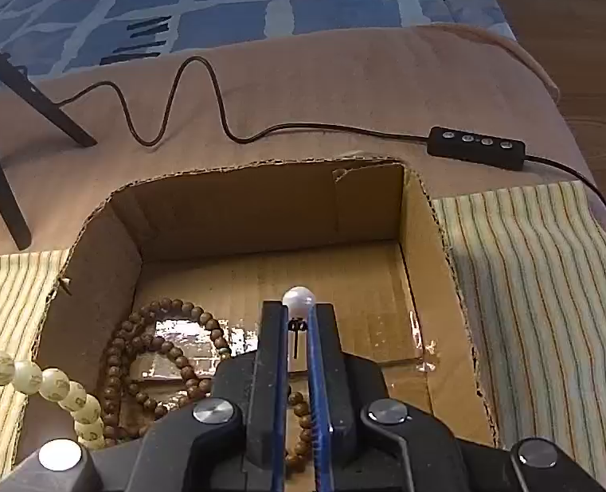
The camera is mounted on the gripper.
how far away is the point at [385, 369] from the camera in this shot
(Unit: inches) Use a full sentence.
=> In camera coordinates, the point at [385, 369] has a depth of 9 inches.
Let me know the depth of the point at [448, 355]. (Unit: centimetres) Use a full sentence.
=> The distance between the lens and the point at [448, 355] is 20 centimetres.
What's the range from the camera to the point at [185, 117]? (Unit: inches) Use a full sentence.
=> The z-distance from the camera to the point at [185, 117] is 16 inches.
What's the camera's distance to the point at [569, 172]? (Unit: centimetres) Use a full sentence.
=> Looking through the camera, the point at [569, 172] is about 31 centimetres away.
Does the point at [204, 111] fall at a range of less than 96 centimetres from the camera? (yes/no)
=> Yes.
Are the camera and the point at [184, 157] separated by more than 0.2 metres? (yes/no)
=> Yes.
